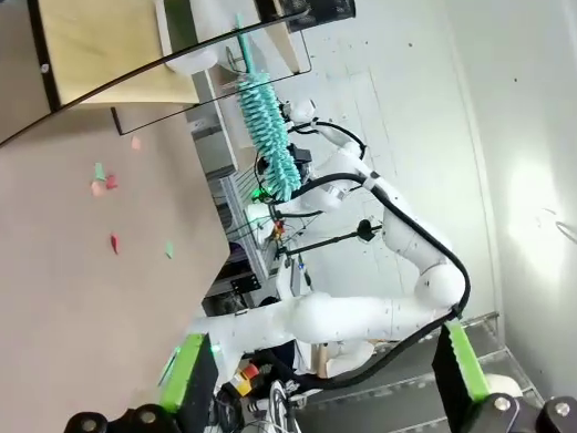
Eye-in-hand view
<question>What's the depth of the shelf at (99, 24) in this frame? A rough figure will do.</question>
<answer>~1 foot</answer>
<question>Tell me how far into the scene the point at (554, 260) sits, measured from the camera. A rough figure will do.</question>
<answer>~8 feet</answer>
<question>Relative to the camera, is the point at (372, 381) farther off than the point at (456, 360)? True or false?</question>
<answer>true</answer>
<question>Which of these two is further from the camera: the point at (98, 174), the point at (424, 2)?</question>
<answer>the point at (424, 2)</answer>
